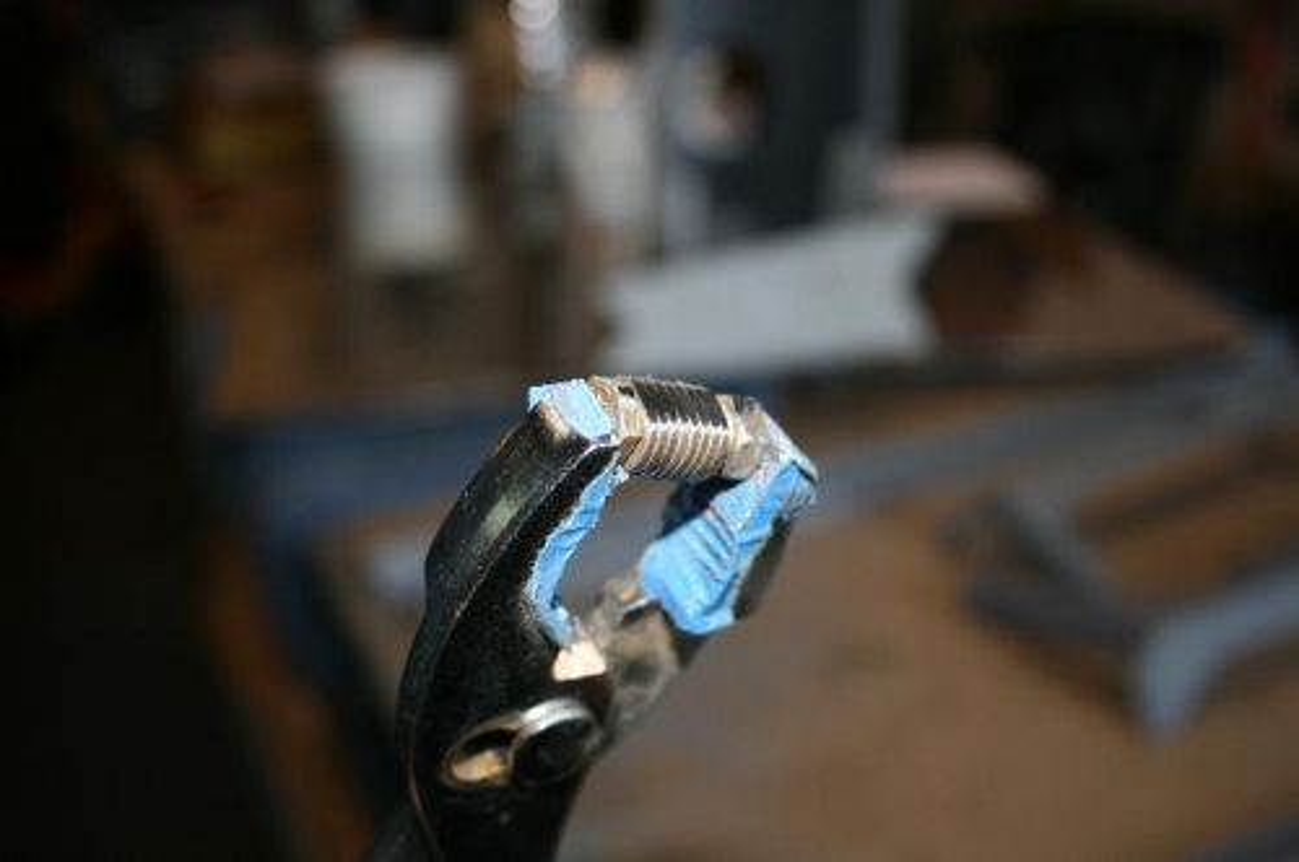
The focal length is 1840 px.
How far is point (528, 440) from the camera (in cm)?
16.9
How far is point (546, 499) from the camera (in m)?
0.17
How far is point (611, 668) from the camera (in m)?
0.19
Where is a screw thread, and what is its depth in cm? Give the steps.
Pixel: (679, 432)
Endpoints: (655, 380), (700, 479)
Span in pixels = √((700 - 655)² + (479 - 380)²) = 109 px
Real span ≈ 1.0 cm
Distance from the camera = focal length · real span / span in pixels = 1840 · 1.0 / 109 = 16.9 cm
